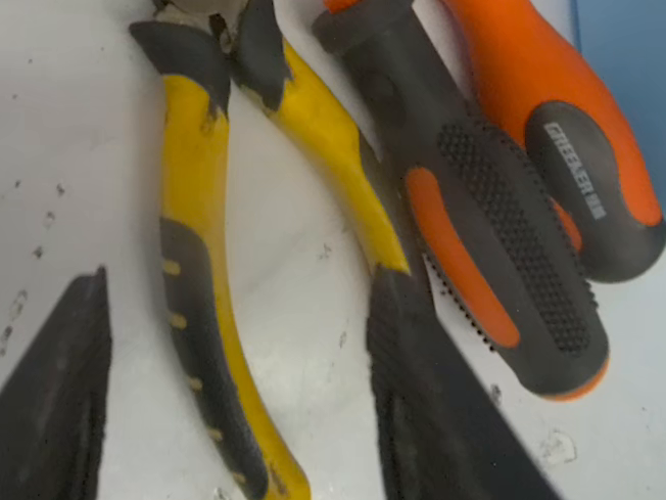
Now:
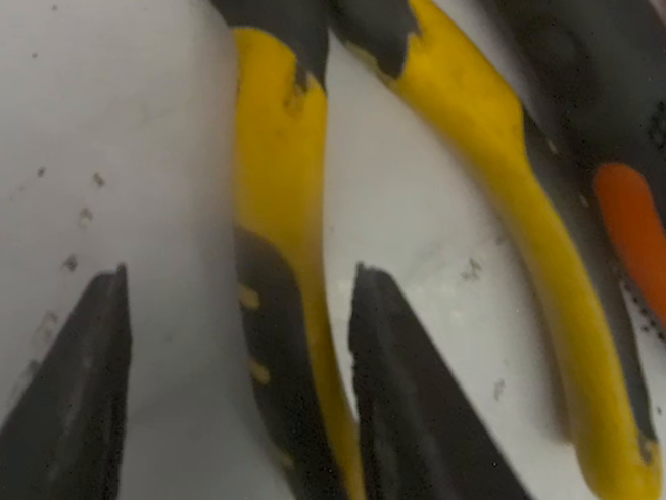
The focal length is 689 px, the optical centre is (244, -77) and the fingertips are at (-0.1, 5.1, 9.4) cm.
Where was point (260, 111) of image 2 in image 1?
[183, 134]
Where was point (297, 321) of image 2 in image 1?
[207, 282]
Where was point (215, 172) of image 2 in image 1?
[147, 180]
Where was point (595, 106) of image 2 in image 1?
[403, 129]
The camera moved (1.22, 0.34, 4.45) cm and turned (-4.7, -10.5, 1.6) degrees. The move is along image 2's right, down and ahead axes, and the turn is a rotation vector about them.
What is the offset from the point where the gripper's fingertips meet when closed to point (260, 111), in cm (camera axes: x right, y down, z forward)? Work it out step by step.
Match in image 1: (183, 134)
Lens distortion: small
Without the rotation = (183, 134) rotated by (4.7, 10.5, -1.6) degrees = (315, 74)
Parallax in x = 315 - 260 = 55 px
Pixels from centre = 315 - 244 = 71 px
Depth = (focal length × move right - pixels from centre × move ahead) / parallax = (689 × 1.22 - 71 × 4.45) / 55 = (840.58 - 315.95) / 55 = 524.63 / 55 = 9.5 cm
Right of the camera ≈ 0.2 cm
Down from the camera ≈ 2.4 cm
Offset = (right, down, depth) - fingertips = (0.2, 2.4, 9.5) - (-0.1, 5.1, 9.4) = (0.3, -2.7, 0.1) cm
Between the fingers? no
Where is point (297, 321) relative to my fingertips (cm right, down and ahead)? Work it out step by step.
Match in image 1: (207, 282)
Lens distortion: small
Without the rotation = (207, 282) rotated by (4.7, 10.5, -1.6) degrees = (342, 215)
Parallax in y = 215 - 321 = -106 px
Pixels from centre = 215 - (-77) = 292 px
Depth = (focal length × move down - pixels from centre × move ahead) / parallax = (689 × 0.34 - 292 × 4.45) / (-106) = (234.26 - 1299.4) / (-106) = -1065.14 / (-106) = 10.0 cm
Right of the camera ≈ 0.8 cm
Down from the camera ≈ 5.4 cm
Offset = (right, down, depth) - fingertips = (0.8, 5.4, 10.0) - (-0.1, 5.1, 9.4) = (0.9, 0.3, 0.6) cm
Between the fingers? yes
